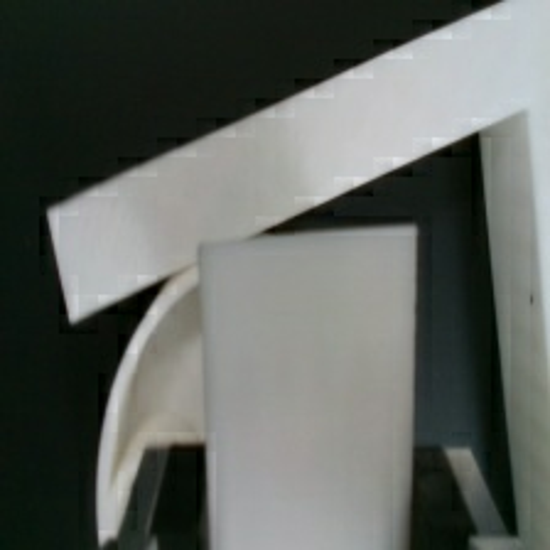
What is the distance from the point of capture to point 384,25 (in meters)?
0.15

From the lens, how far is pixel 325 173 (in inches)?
4.87

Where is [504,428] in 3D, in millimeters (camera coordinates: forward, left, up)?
(168, -97, -38)

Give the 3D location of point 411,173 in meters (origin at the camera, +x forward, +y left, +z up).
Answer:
(0.156, -0.053, 0.022)

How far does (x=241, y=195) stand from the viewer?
0.404 ft

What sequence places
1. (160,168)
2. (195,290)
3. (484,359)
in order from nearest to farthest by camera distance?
1. (160,168)
2. (195,290)
3. (484,359)

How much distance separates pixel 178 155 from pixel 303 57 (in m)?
0.06

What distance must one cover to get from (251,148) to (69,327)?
89 mm

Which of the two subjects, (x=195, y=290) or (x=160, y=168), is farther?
(x=195, y=290)

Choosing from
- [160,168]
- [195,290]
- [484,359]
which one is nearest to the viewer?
[160,168]

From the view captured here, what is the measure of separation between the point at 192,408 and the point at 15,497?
0.259 ft

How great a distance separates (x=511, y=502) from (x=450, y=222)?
0.08 metres

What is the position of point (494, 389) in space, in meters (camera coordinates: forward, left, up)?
(0.166, -0.092, -0.028)

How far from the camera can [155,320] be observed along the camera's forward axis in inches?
4.95

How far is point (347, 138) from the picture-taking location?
0.404 ft

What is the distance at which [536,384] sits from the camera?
14.2 cm

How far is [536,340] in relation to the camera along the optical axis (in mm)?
138

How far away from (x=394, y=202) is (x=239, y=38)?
7.1cm

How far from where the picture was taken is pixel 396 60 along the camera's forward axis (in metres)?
0.12

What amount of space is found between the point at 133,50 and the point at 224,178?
0.177 ft

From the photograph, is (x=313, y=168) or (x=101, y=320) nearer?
(x=313, y=168)

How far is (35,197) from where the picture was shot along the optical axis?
0.15 metres

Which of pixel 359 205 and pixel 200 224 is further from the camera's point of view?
pixel 359 205
